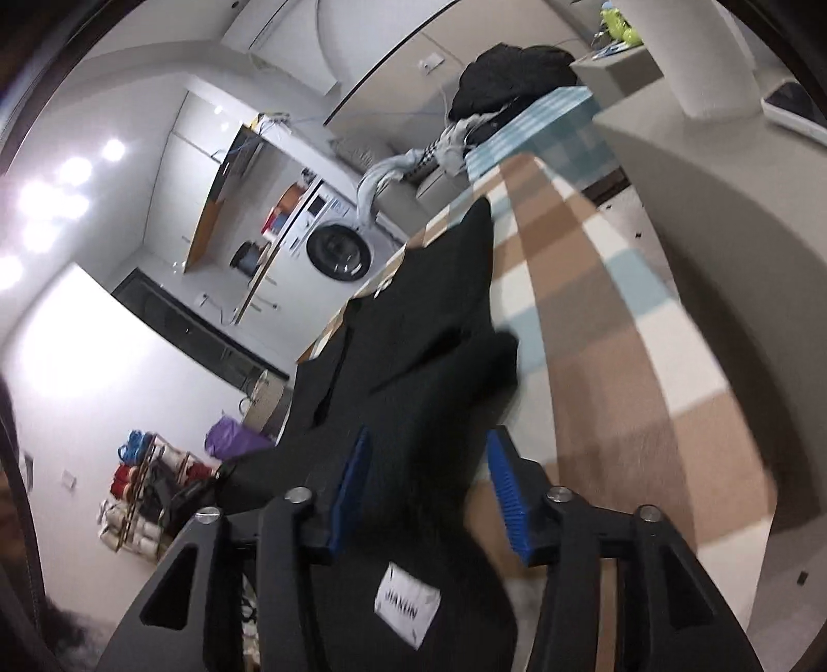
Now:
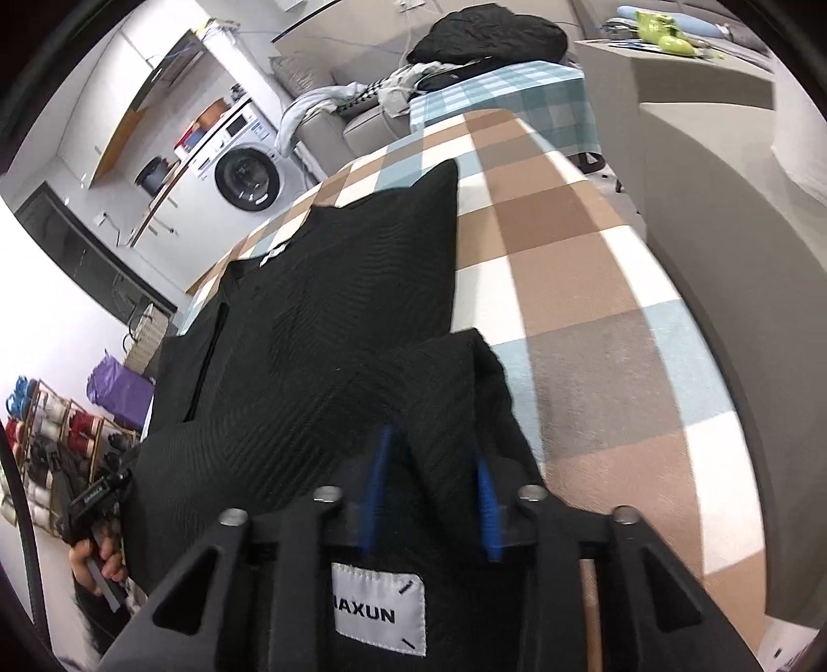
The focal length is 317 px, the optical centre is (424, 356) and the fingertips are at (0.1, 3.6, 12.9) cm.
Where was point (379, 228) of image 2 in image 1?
[443, 256]
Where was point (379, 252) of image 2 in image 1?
[444, 273]
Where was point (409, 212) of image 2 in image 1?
[457, 239]
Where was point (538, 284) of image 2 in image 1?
[547, 283]
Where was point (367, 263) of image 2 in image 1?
[439, 282]
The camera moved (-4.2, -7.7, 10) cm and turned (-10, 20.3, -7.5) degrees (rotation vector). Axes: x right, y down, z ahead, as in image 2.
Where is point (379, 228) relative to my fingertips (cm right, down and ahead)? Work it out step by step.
Match in image 1: (443, 256)
Lens distortion: too large to triangulate
Depth: about 26.4 cm
Right of the camera: about -4.1 cm
Down from the camera: about -11.4 cm
From the fingertips = (right, down, depth) - fingertips = (-4.1, -11.4, 26.4) - (0.1, 3.6, 12.9) = (-4.2, -15.0, 13.5) cm
Would closing now pinch that exact spot? no
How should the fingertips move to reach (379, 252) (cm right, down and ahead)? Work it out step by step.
Match in image 1: (444, 273)
Lens distortion: too large to triangulate
Depth: about 23.8 cm
Right of the camera: about -3.6 cm
Down from the camera: about -8.2 cm
From the fingertips = (right, down, depth) - fingertips = (-3.6, -8.2, 23.8) - (0.1, 3.6, 12.9) = (-3.7, -11.8, 10.9) cm
Would closing now pinch that exact spot? no
